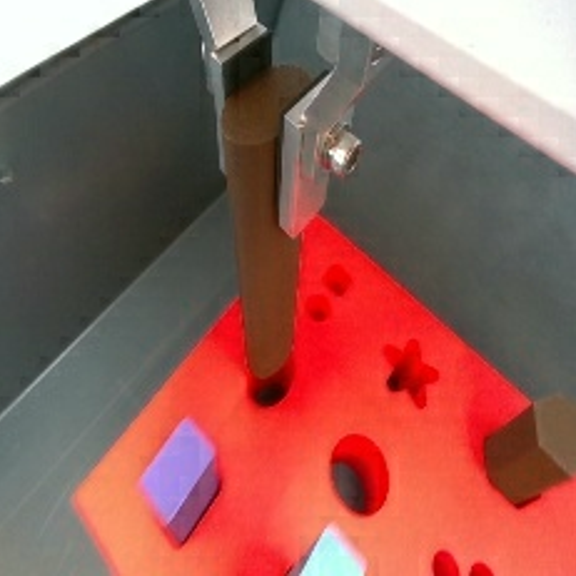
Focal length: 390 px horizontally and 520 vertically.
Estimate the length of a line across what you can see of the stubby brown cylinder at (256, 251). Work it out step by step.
Actual size ≈ 13.4 cm
Edge pixels: (251, 369), (266, 71)
Apparent size = √((266 - 251)² + (369 - 71)²) = 298 px
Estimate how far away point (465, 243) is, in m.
0.299
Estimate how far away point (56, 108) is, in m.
0.254
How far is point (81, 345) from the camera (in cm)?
31.5
